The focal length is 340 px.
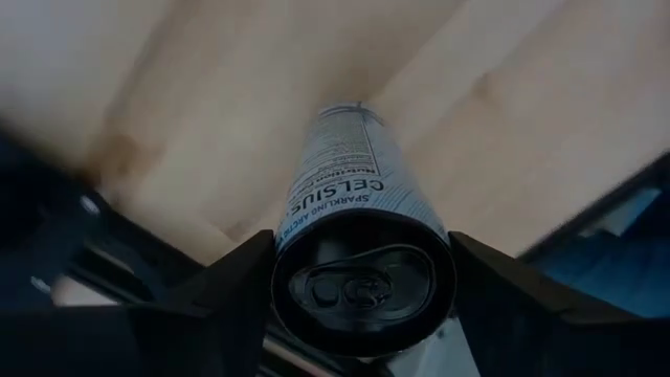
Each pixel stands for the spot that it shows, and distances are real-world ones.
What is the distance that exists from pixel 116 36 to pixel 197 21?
5.6 cm

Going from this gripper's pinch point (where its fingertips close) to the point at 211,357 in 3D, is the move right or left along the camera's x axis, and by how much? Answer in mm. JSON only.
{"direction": "left", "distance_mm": 32}

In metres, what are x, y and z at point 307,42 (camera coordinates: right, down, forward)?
(-0.020, -0.101, 0.227)

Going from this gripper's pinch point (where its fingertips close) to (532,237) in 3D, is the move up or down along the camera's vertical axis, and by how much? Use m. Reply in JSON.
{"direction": "down", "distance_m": 0.022}

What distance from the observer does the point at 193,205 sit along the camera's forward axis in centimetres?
28.7

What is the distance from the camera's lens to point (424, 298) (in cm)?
9.5

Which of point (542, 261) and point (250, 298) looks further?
point (542, 261)

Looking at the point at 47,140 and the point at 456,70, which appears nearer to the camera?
the point at 456,70

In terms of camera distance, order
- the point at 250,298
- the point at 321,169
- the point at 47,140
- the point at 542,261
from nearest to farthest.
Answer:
the point at 250,298 → the point at 321,169 → the point at 47,140 → the point at 542,261

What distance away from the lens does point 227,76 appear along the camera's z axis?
23.8cm

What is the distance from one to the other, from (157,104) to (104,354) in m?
0.249

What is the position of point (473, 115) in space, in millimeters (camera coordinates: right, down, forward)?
(102, -57, 252)

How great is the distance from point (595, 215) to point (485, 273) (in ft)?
0.935

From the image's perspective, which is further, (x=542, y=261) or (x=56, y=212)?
(x=542, y=261)

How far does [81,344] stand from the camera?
0.036m

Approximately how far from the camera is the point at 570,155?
267 mm

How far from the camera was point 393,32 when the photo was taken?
0.225 m

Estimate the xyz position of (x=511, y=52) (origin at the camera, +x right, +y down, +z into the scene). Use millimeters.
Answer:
(119, -95, 231)

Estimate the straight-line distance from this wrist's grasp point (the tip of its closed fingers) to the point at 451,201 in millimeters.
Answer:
198

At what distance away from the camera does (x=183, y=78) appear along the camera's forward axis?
0.779ft

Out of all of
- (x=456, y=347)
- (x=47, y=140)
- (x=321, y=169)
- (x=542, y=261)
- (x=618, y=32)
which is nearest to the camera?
(x=321, y=169)

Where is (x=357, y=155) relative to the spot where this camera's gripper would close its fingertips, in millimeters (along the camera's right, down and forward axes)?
(-3, -32, 12)

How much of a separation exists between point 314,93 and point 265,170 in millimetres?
73

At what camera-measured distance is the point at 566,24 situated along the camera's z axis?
0.729ft

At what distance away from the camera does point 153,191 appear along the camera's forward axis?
0.280 metres

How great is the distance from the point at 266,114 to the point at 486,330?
21.1cm

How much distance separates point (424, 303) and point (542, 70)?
219mm
